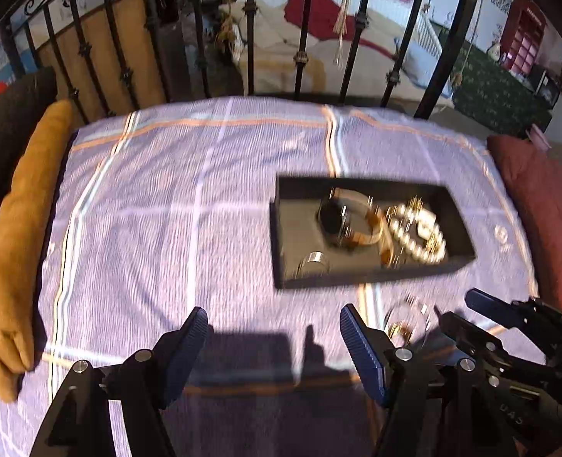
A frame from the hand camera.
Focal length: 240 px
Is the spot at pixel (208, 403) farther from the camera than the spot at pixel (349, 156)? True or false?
False.
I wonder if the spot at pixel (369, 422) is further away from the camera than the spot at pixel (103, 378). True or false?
True.
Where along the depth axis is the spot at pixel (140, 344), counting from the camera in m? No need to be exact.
0.15 metres.
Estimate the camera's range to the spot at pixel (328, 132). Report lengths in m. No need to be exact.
0.28 metres.
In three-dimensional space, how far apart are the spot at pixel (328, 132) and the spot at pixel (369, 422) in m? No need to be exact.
0.31 metres.
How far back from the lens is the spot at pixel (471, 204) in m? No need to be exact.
0.26 metres.
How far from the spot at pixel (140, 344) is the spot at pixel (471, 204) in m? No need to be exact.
0.43 metres.
